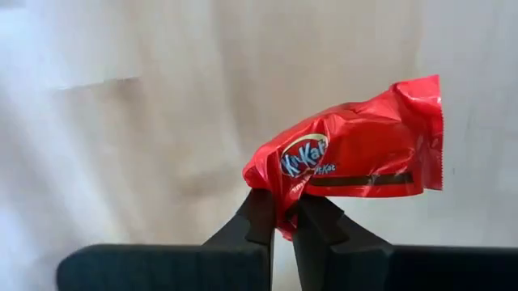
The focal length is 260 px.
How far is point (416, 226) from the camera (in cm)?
15.5
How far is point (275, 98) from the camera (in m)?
0.13
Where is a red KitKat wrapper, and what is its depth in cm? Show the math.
Position in the image: (360, 150)
Opposite edges: (260, 188), (442, 128)
Apparent size = sqrt((442 - 260)^2 + (188 - 128)^2) = 192 px
Real size ≈ 5.9 cm
Distance from the camera = focal length * real size / apparent size = 260 * 5.9 / 192 = 8.0 cm
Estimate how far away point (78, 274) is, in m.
0.04
